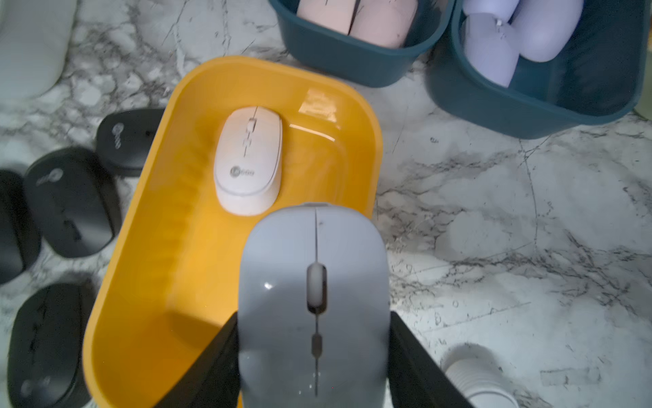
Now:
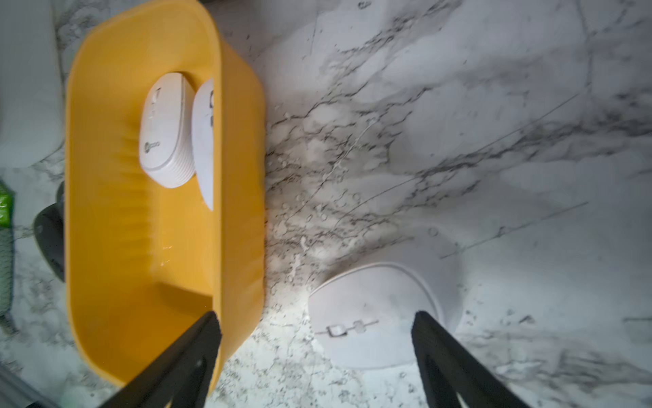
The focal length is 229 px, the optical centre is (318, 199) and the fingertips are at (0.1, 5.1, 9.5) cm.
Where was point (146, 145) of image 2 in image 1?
[234, 169]
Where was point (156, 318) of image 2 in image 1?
[162, 351]
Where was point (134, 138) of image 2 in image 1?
[206, 154]
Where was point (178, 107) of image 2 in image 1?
[276, 147]
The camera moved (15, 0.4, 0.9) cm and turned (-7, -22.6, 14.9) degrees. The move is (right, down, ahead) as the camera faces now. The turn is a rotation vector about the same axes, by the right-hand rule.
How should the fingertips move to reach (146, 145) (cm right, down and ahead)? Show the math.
Match in image 1: (234, 169)
Lens distortion: small
With the camera's turn undone = (234, 169) rotated by (7, 22.6, -14.9) degrees = (318, 153)
Disparity in x = 318 - 146 = 172 px
Pixels from centre = 318 - 318 = 0 px
Depth = (focal length · move right - pixels from centre · move ahead) / disparity = (229 · 15 - 0 · 0.9) / 172 = (3435 - 0) / 172 = 3435 / 172 = 20.0 cm
Right of the camera ≈ -15.0 cm
Down from the camera ≈ -4.3 cm
From the fingertips = (right, down, depth) - fingertips = (-15.0, -4.3, 20.0) - (0.1, 5.1, 9.5) = (-15.1, -9.4, 10.5) cm
Between the fingers? no
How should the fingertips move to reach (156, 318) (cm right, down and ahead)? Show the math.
Match in image 1: (162, 351)
Lens distortion: small
With the camera's turn undone = (162, 351) rotated by (7, 22.6, -14.9) degrees = (306, 315)
Disparity in x = 306 - 156 = 150 px
Pixels from centre = 306 - 318 = -12 px
Depth = (focal length · move right - pixels from centre · move ahead) / disparity = (229 · 15 - (-12) · 0.9) / 150 = (3435 - (-10.8)) / 150 = 3445.8 / 150 = 23.0 cm
Right of the camera ≈ -16.3 cm
Down from the camera ≈ 11.2 cm
From the fingertips = (right, down, depth) - fingertips = (-16.3, 11.2, 23.0) - (0.1, 5.1, 9.5) = (-16.4, 6.1, 13.5) cm
Between the fingers? no
